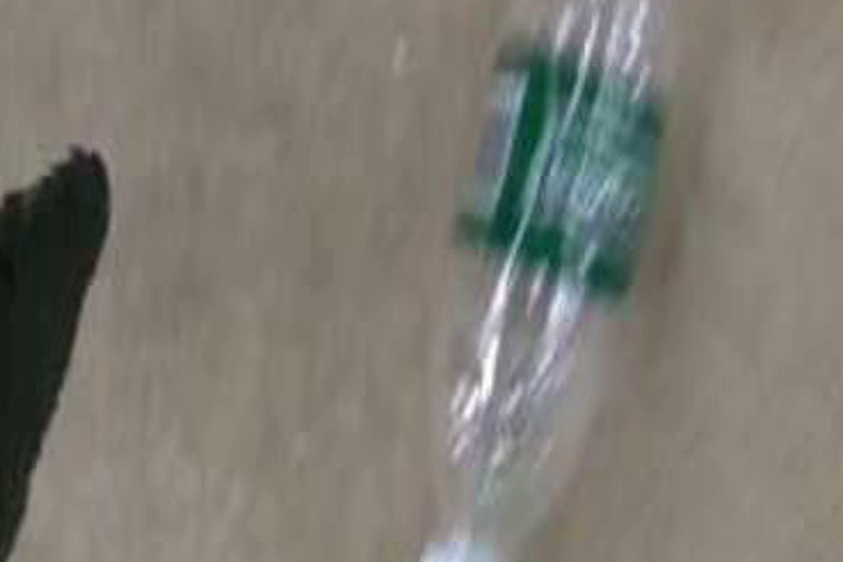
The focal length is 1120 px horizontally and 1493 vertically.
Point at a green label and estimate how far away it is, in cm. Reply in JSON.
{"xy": [569, 133], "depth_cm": 35.8}
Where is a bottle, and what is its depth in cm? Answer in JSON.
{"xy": [556, 202], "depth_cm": 35.6}
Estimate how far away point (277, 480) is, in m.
0.431
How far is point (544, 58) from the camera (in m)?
0.365
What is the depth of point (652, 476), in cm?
39.5
